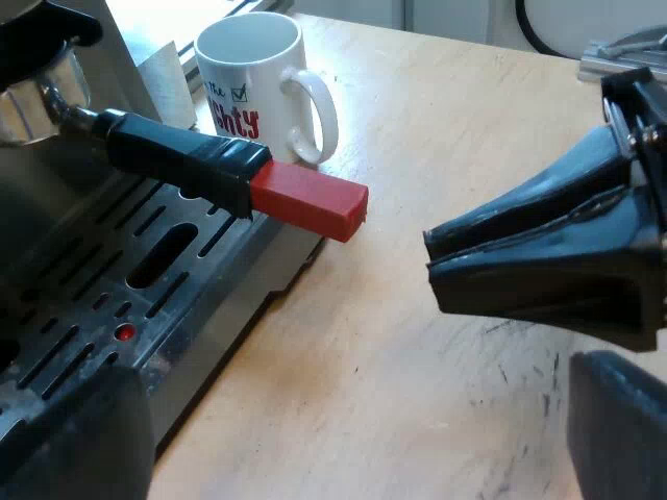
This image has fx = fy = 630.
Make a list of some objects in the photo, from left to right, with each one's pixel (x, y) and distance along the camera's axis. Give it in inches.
1. silver espresso machine: [101, 266], 14.5 in
2. white mug: [258, 85], 18.0 in

